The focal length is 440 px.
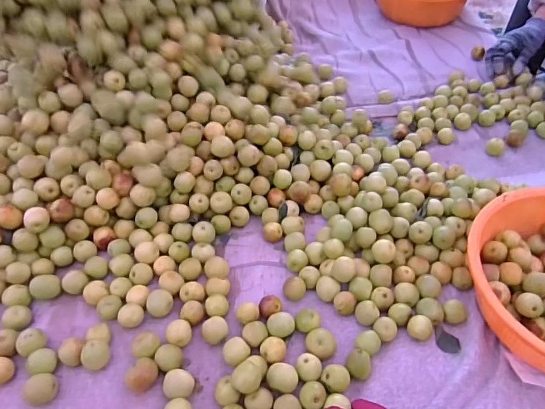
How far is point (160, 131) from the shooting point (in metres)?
0.663

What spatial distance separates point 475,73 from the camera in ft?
3.142

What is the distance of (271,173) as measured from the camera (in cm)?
67.5

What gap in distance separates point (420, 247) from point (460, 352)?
0.499 ft

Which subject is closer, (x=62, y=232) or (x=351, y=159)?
(x=62, y=232)

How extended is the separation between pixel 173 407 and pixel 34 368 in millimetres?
164

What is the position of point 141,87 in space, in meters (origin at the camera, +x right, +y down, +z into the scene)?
(-0.195, -0.175, 0.683)

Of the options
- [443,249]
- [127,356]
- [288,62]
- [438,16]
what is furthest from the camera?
[438,16]

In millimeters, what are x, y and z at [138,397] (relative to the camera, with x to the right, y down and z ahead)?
(-141, 206, 474)

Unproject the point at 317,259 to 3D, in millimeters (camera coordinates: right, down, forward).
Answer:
(62, 76, 596)

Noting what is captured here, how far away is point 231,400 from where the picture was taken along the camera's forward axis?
46.1cm

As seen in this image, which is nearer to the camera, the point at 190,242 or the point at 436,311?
the point at 436,311

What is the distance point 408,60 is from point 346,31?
177 millimetres

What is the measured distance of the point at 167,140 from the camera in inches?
26.04

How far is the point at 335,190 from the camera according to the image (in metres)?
0.651

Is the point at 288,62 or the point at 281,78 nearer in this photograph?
the point at 281,78

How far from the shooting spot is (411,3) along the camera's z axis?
1055 millimetres

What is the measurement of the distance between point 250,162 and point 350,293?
9.59 inches

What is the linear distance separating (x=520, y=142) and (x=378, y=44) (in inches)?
16.46

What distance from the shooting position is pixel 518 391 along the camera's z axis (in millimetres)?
476

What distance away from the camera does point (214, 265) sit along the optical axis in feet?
1.922

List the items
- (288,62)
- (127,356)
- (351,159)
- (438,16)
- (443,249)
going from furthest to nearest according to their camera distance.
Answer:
(438,16) → (288,62) → (351,159) → (443,249) → (127,356)

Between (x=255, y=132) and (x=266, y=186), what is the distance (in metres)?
0.087
